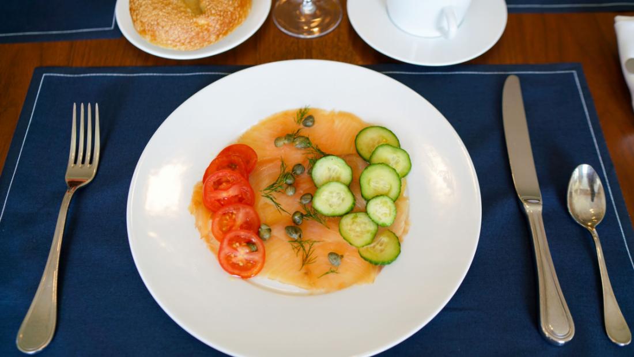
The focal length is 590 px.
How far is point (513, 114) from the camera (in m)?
0.528
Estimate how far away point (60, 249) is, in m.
0.461
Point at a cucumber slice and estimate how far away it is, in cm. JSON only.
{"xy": [331, 171], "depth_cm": 47.1}
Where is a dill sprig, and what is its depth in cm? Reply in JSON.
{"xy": [276, 188], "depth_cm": 47.9}
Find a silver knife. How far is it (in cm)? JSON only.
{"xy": [532, 208], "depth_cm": 48.3}
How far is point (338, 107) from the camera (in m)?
0.517
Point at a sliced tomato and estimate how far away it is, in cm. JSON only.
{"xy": [226, 190], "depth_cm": 45.5}
